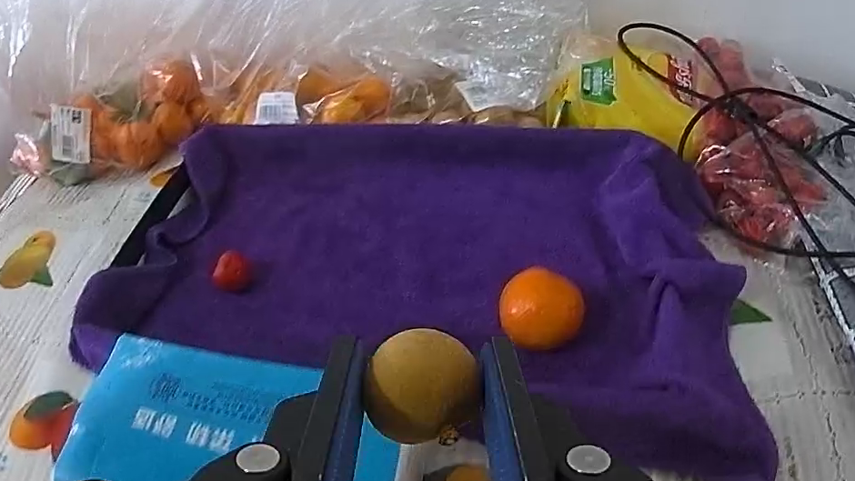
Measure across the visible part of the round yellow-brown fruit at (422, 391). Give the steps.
Physical size ≈ 2.4 cm
Opposite edges: (422, 328), (422, 443)
Size in the image = 443 - 328 = 115 px
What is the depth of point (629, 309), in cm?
29.0
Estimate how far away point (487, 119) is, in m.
0.40
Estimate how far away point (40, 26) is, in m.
0.34
